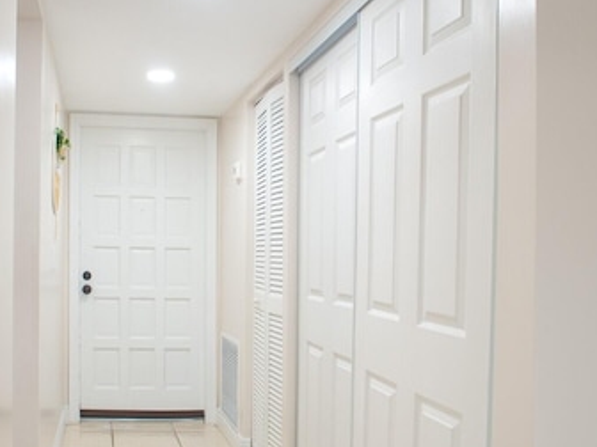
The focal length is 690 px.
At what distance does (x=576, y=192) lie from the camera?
1406mm

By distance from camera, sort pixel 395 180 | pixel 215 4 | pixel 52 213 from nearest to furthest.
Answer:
pixel 395 180
pixel 215 4
pixel 52 213

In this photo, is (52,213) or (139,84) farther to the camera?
(139,84)

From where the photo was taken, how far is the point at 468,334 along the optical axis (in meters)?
1.65

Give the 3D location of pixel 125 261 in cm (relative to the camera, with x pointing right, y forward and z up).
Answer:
(-130, 506, -29)

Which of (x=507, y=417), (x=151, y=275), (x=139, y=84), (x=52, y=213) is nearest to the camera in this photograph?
(x=507, y=417)

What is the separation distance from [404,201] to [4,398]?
127cm

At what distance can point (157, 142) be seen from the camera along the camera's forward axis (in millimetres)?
5154

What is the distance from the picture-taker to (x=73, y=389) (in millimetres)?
4875

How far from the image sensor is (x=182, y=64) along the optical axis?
12.2 ft

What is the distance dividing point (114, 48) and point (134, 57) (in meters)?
0.16

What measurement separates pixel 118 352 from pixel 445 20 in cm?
392

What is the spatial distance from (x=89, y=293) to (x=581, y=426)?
13.7 ft

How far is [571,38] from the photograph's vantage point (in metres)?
1.43

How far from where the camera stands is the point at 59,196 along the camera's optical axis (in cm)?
390

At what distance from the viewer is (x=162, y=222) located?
16.9ft

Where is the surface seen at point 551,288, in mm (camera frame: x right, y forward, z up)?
(497, 1382, -130)

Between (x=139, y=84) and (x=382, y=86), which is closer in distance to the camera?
(x=382, y=86)

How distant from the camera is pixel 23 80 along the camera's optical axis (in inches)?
109

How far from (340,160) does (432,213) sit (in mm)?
864

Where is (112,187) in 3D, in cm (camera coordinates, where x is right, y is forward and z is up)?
(-138, 506, 27)

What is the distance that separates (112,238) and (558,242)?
13.5ft

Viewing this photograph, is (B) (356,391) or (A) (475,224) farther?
(B) (356,391)
